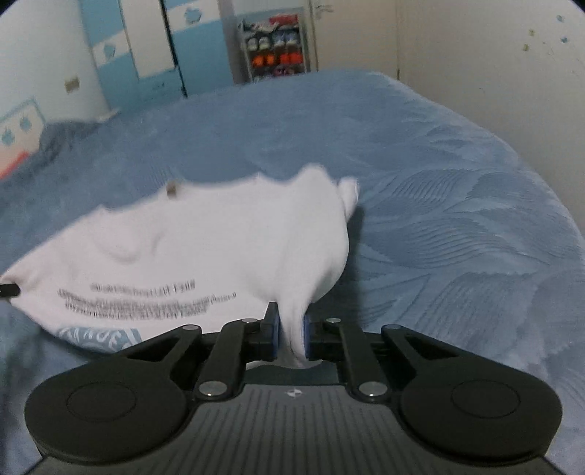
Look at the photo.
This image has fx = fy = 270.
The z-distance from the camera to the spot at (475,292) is 22.3 cm.
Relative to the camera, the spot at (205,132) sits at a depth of 66.2 cm.
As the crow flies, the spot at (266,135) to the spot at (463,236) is 45.9 cm.
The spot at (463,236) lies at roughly 27.1 cm from the camera.
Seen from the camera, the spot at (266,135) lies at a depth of 57.1 cm.
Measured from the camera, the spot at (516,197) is 28.3 cm away.
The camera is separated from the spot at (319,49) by 185.1 cm.
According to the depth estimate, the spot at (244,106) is 76.1 cm from the camera.
